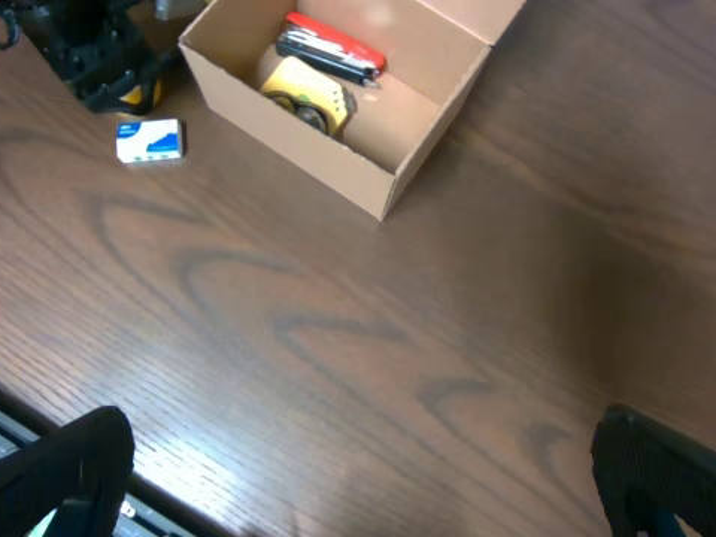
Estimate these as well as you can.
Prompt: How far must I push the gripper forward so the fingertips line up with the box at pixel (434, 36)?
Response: 35.8 centimetres

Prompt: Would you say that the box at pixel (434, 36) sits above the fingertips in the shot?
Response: yes

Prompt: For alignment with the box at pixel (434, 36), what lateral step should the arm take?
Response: right: 6.1 centimetres

